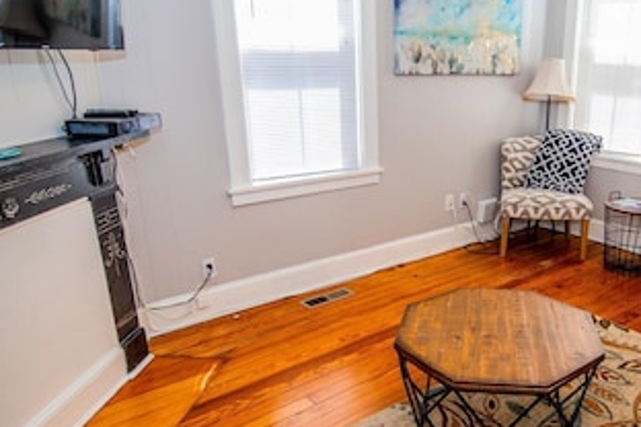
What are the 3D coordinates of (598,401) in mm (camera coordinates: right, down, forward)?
(1218, 826, 2189)

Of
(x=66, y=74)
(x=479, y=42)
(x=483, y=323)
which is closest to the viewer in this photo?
(x=483, y=323)

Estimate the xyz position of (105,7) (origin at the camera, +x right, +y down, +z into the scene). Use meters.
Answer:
(-0.80, -0.81, 2.53)

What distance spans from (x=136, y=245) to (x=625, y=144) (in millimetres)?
3412

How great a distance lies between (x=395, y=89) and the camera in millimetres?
3713

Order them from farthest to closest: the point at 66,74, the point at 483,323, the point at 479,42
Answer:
1. the point at 479,42
2. the point at 66,74
3. the point at 483,323

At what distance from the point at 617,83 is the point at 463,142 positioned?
1.28 metres

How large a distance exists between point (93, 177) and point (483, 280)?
2328mm

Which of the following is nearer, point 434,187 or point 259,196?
point 259,196

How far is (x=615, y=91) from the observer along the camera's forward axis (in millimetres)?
3936

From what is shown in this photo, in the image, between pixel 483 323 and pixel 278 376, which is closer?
pixel 483 323

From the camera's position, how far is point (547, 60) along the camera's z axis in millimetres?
4048

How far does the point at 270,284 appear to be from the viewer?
351cm

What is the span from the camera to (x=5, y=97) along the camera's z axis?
2375 mm

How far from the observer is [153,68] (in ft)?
9.76

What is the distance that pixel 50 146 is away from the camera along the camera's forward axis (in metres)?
2.40

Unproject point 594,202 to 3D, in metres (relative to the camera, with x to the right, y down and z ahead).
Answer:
(2.26, -0.10, 4.20)

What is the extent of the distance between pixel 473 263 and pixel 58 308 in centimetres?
258

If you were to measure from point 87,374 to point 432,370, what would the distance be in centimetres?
154

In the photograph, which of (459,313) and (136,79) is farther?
(136,79)

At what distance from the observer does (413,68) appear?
146 inches

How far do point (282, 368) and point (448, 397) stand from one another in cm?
84

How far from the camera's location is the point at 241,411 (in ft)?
8.08
